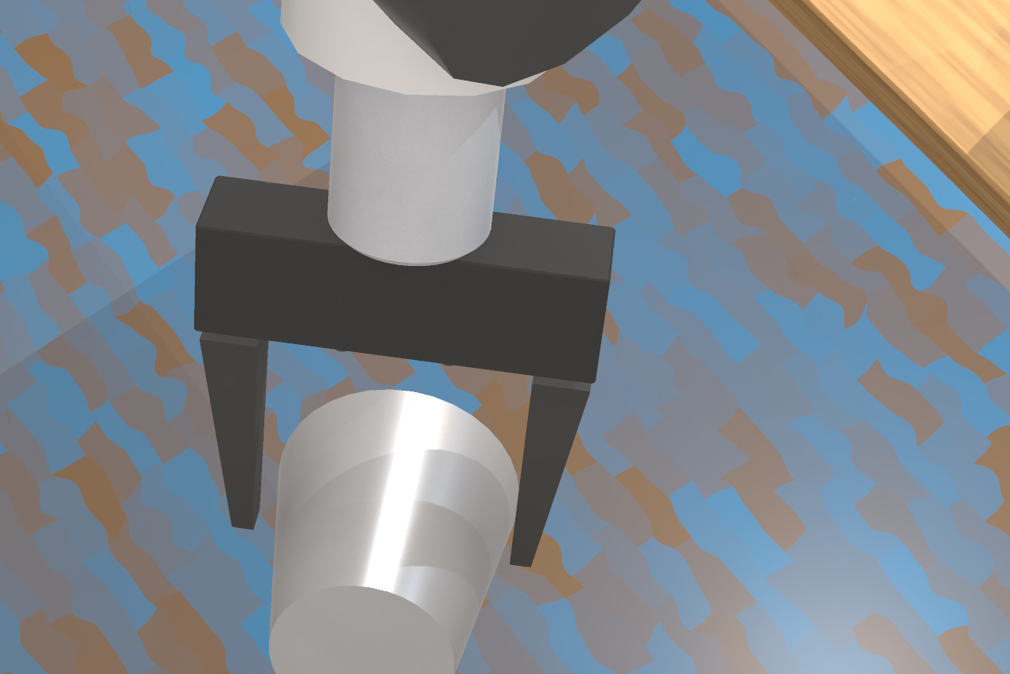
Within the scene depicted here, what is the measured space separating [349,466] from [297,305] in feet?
0.28

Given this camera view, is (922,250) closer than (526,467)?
No

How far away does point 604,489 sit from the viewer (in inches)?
74.96

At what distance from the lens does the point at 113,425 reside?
1.98 m

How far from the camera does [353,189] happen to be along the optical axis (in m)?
0.65

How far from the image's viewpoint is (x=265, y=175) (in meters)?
2.09

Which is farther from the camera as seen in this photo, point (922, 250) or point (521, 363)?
point (922, 250)

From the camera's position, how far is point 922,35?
3.457 ft

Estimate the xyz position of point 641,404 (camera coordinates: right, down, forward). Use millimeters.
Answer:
(121, 60, 1939)

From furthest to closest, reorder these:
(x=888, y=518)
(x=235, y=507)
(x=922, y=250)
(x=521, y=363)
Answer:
(x=922, y=250), (x=888, y=518), (x=235, y=507), (x=521, y=363)

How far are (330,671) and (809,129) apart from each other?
141.1 cm

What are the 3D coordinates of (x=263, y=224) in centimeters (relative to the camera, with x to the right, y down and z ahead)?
(-7.4, -3.4, 67.1)

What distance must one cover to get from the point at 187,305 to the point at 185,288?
0.02 m

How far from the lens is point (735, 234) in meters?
2.01

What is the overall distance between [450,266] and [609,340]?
1312mm

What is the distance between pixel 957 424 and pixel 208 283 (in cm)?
132.0

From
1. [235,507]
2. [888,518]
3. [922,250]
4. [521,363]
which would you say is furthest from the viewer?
[922,250]

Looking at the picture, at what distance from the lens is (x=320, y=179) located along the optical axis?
2082 mm

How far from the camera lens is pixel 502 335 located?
0.68 m

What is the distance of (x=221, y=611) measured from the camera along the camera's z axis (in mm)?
1884

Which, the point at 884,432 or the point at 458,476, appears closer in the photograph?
the point at 458,476

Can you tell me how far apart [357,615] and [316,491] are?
0.173ft

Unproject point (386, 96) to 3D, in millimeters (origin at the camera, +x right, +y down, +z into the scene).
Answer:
(-34, -69, 625)
